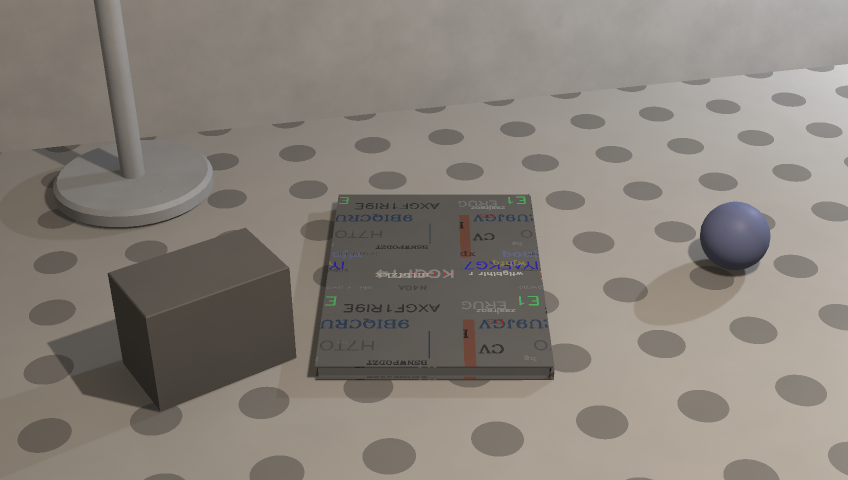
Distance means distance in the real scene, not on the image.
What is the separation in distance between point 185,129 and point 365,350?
64.3cm

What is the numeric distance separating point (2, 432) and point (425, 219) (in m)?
0.299

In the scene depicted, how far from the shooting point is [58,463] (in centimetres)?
60.4

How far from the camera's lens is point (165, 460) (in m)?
0.605

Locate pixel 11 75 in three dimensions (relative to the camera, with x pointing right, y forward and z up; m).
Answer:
(-0.406, 1.175, 0.162)

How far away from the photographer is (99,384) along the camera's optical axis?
0.658 meters

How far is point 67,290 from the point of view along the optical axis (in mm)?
738

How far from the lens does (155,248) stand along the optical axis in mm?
779

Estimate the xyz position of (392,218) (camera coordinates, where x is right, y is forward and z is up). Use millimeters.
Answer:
(-21, 791, 14)

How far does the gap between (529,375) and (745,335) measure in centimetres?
13.4

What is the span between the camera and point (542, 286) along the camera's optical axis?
2.371 ft

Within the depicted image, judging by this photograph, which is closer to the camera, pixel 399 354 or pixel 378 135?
pixel 399 354

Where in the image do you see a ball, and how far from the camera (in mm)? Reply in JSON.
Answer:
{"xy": [735, 235], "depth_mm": 726}

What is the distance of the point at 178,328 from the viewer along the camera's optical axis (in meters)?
0.620

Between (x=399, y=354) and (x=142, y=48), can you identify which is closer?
(x=399, y=354)

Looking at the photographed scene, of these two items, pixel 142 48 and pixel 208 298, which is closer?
pixel 208 298

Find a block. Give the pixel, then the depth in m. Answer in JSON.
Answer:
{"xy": [203, 316], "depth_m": 0.626}

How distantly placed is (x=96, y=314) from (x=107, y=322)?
12 mm

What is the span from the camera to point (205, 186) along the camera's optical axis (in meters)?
0.827
